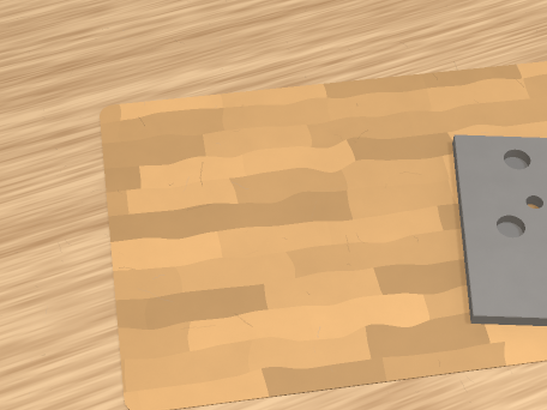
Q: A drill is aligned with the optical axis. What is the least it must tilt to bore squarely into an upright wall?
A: ~50 deg
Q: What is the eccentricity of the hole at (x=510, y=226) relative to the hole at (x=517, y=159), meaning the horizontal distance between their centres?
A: ~67 mm
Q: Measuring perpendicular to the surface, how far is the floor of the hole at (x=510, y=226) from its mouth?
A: ~8 mm
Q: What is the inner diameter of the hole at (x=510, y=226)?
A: ~21 mm
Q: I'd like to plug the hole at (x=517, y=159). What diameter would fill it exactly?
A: ~21 mm
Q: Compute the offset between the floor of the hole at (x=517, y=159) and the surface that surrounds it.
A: ~9 mm
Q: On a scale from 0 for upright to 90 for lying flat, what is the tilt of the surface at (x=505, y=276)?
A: ~90 deg
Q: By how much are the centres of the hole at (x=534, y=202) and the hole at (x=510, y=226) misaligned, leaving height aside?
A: ~31 mm
